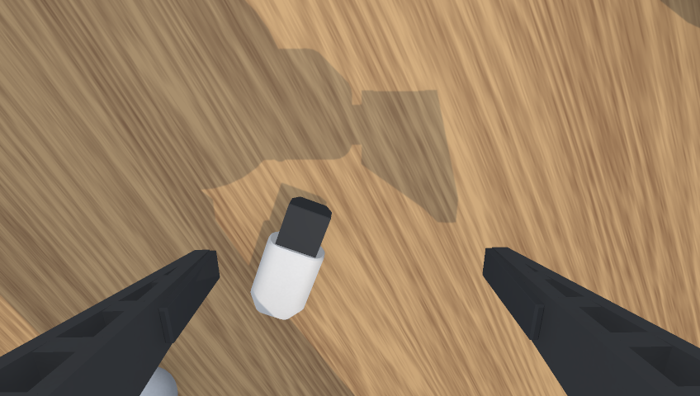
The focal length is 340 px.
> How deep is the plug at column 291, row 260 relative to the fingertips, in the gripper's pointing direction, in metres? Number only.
0.011
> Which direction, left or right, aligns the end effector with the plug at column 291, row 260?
left
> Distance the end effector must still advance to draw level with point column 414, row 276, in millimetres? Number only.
23
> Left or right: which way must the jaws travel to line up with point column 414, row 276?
right
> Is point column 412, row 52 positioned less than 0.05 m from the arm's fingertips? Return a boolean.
False
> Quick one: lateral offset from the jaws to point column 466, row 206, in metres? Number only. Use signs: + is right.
+0.041
